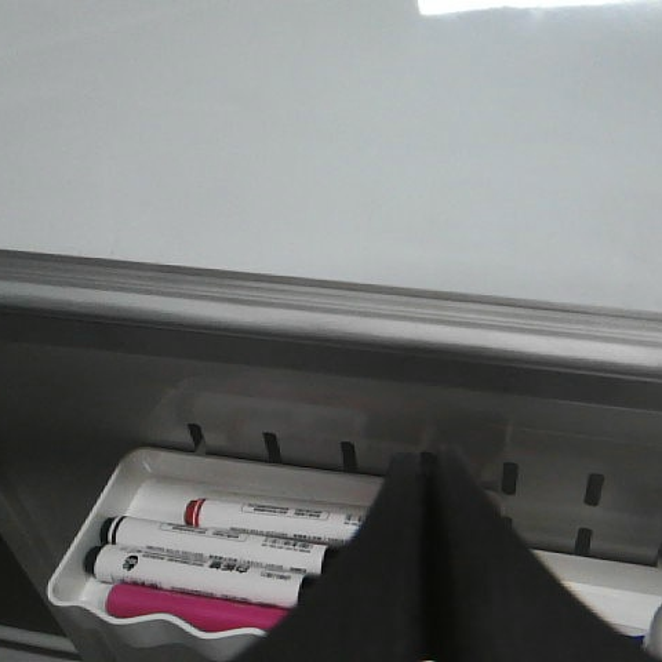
the markers @ 219,545 left or right of hand: left
finger-to-tray @ 87,573 gap: 27.2 centimetres
axial distance tip to the markers @ 219,545: 16.3 centimetres
the markers @ 219,545 offset above or below gripper aim (wrist camera): down: 14.1 centimetres
